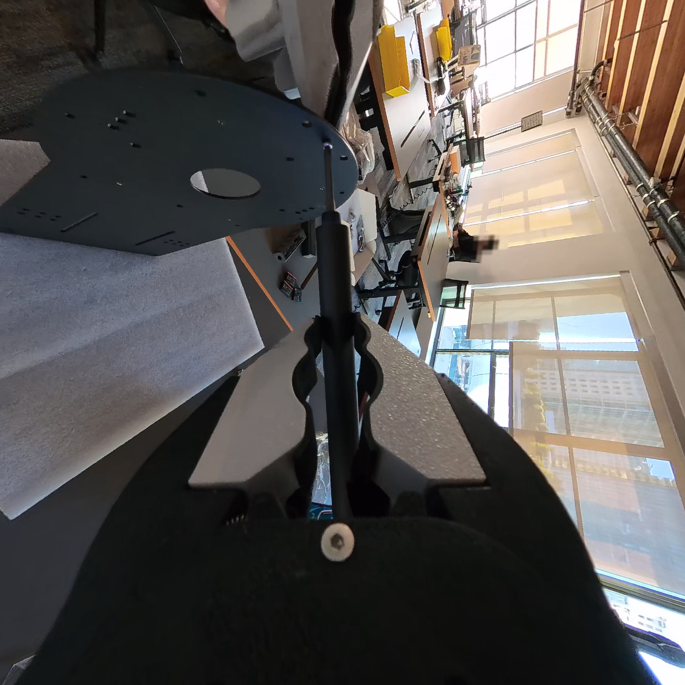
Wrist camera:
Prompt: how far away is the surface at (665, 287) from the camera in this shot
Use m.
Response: 3.55

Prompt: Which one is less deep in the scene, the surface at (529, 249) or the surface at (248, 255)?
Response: surface at (248, 255)

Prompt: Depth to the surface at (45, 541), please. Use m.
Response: 0.25

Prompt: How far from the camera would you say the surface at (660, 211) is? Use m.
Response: 3.50

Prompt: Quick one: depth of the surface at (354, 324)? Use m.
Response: 0.14

